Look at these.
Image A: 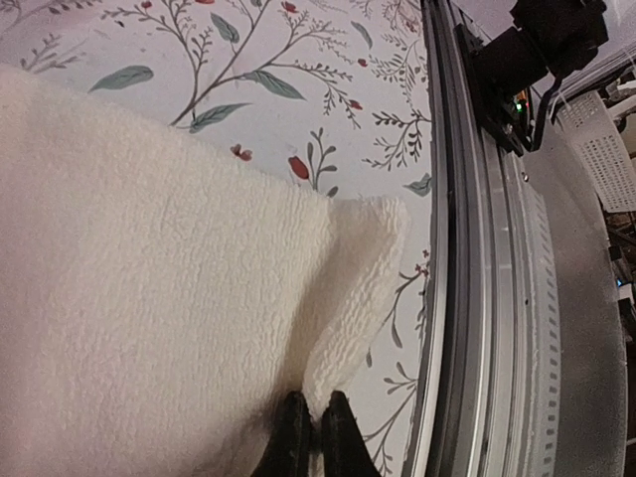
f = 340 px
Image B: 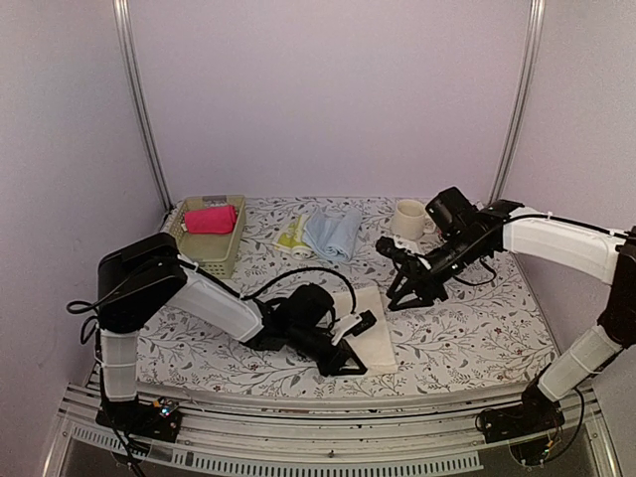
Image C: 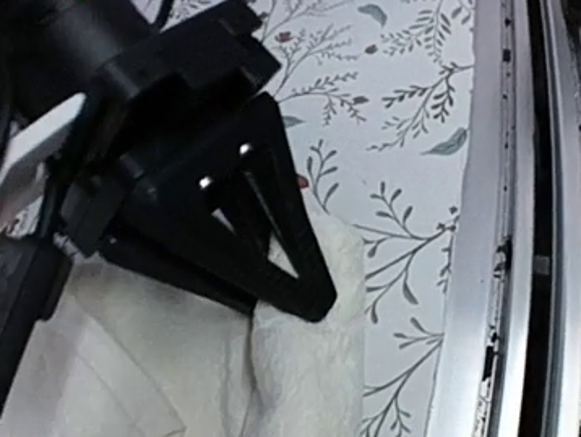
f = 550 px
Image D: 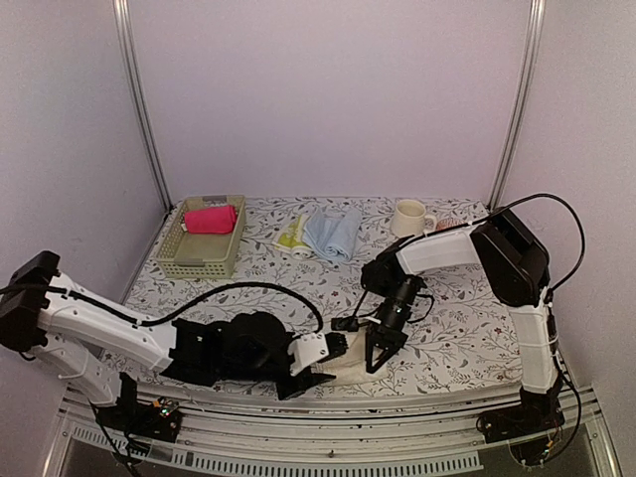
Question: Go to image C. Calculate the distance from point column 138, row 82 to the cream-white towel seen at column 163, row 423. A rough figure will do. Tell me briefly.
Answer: approx 0.13 m

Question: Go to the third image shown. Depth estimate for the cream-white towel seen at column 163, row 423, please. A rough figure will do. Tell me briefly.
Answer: 0.20 m or so.

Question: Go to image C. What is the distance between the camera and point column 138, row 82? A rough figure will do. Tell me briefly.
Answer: The camera is 0.14 m from point column 138, row 82.

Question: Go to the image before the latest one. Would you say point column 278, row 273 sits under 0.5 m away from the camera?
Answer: Yes.

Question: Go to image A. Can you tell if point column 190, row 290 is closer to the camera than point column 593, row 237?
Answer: Yes.

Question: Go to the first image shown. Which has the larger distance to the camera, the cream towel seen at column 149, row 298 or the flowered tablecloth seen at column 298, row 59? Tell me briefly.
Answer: The flowered tablecloth, I'd say.

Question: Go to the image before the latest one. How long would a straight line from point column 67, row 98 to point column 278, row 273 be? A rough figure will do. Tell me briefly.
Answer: That's roughly 0.09 m.

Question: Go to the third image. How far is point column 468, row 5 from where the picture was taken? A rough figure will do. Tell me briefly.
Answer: Maybe 0.33 m.

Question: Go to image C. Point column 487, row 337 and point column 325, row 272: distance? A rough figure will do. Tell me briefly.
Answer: Estimated: 0.07 m.

